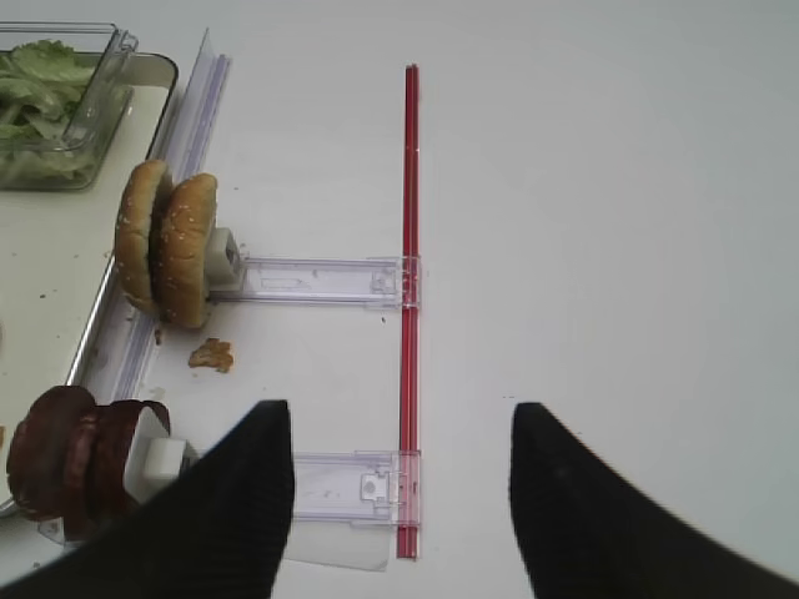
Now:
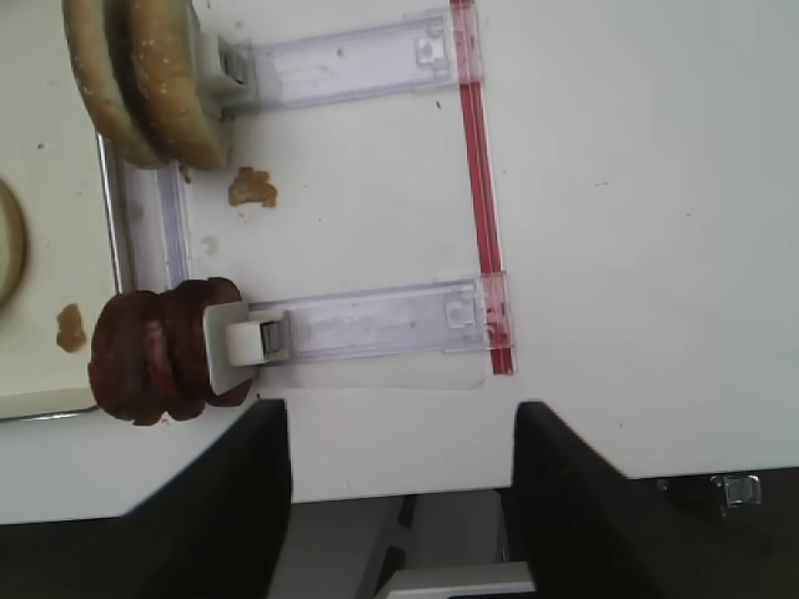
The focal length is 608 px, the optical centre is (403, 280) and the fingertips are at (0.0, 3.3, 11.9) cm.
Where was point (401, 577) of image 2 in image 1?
out of view
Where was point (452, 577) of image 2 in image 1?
out of view
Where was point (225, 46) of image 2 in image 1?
[231, 244]
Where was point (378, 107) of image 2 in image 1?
[335, 313]
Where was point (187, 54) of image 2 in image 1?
[207, 225]
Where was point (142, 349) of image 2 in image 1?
[69, 435]
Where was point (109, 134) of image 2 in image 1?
[124, 257]
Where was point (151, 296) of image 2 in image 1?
[92, 403]
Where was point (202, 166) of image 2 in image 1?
[181, 318]
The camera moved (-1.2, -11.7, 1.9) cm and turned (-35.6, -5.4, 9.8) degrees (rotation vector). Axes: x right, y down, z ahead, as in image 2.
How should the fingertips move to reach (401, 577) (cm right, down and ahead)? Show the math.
In image 1: out of view, so can't triangulate
Estimated depth ≈ 31.0 cm
Right of the camera = (x - centre x) · depth / focal length = (401 - 403) · 31.0 / 608 = -0.1 cm
Down from the camera = (y - centre y) · depth / focal length = (577 - 280) · 31.0 / 608 = 15.1 cm
Offset = (right, down, depth) - fingertips = (-0.1, 15.1, 31.0) - (0.0, 3.3, 11.9) = (-0.1, 11.8, 19.1) cm
Is that point where the fingertips would close? no
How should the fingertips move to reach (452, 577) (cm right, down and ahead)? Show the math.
In image 1: out of view, so can't triangulate
Estimated depth ≈ 29.9 cm
Right of the camera ≈ 2.4 cm
Down from the camera ≈ 14.4 cm
Offset = (right, down, depth) - fingertips = (2.4, 14.4, 29.9) - (0.0, 3.3, 11.9) = (2.4, 11.1, 18.0) cm
Is that point where the fingertips would close? no
